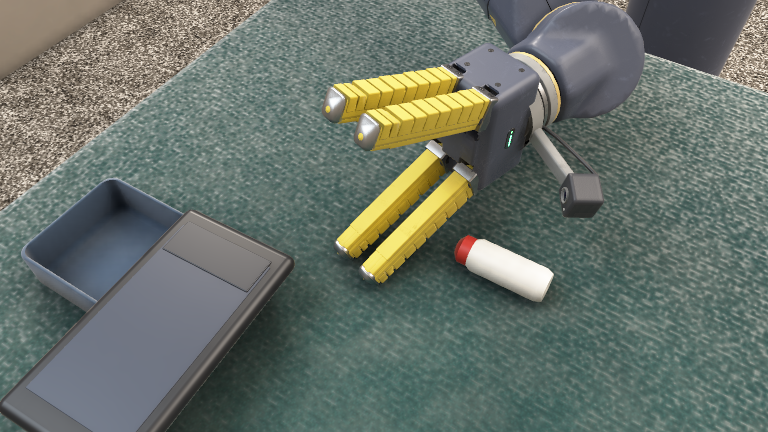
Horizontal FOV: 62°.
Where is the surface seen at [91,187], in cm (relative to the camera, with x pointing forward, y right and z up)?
(54.0, -24.5, 2.4)

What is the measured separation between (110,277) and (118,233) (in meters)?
0.04

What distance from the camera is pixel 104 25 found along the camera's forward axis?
190.2cm

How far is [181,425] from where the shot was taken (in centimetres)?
41.3

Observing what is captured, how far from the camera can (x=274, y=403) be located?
42.2cm

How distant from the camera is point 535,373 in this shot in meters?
0.44

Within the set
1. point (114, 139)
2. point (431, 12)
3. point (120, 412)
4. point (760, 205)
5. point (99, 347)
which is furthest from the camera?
point (431, 12)

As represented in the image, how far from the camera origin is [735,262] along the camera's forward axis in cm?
49.4

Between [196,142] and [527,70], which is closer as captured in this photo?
[527,70]

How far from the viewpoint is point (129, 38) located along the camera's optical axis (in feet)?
6.11

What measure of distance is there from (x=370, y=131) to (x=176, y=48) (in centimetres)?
164.4

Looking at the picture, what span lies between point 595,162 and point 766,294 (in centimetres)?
16.6

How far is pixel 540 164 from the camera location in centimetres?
55.9

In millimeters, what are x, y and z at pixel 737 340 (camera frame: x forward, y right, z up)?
(452, 247, -87)

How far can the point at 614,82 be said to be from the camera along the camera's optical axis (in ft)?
1.63

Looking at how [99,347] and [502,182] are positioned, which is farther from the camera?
[502,182]

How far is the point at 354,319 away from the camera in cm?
46.2

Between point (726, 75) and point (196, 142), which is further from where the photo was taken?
point (726, 75)

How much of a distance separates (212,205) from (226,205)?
11mm

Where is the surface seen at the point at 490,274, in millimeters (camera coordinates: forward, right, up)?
(469, 77, -42)

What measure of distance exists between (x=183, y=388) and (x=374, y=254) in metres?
0.16

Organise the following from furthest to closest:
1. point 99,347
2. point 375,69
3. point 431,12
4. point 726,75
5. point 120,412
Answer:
point 726,75
point 431,12
point 375,69
point 99,347
point 120,412

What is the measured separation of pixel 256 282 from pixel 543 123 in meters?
0.24
